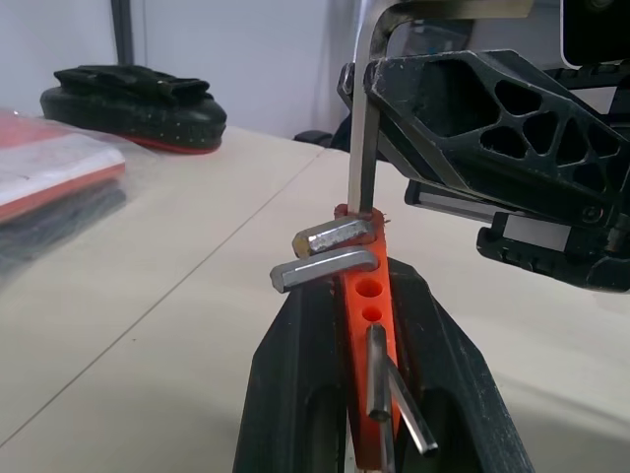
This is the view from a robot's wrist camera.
Input: depth from camera for the loose hex key at (363, 148)
1. 77 mm 2. 49 mm 3. 122 mm
Output: 1. 77 mm
Input: How far is the hex key holder at (365, 324) from where the picture was taken?
1. 66 mm 2. 696 mm 3. 145 mm 4. 318 mm
Output: 1. 66 mm
Input: Could you tell me how far apart the point at (86, 226) and the hex key holder at (365, 324) really are?
1. 558 mm 2. 315 mm
Output: 2. 315 mm
Input: Estimate how far from the lens the point at (481, 159) is.
1. 35 mm 2. 70 mm 3. 140 mm
Output: 2. 70 mm
Input: closer one? the point at (204, 84) / the point at (348, 265)
1. the point at (348, 265) 2. the point at (204, 84)
Output: 1. the point at (348, 265)
Input: Tell me which of the point at (86, 226) and the point at (501, 181) sits nearer to the lens.
1. the point at (86, 226) 2. the point at (501, 181)
Output: 2. the point at (501, 181)
Input: Find the distance between the point at (393, 107) and the camera.
1. 36 mm 2. 71 mm 3. 18 mm
Output: 2. 71 mm
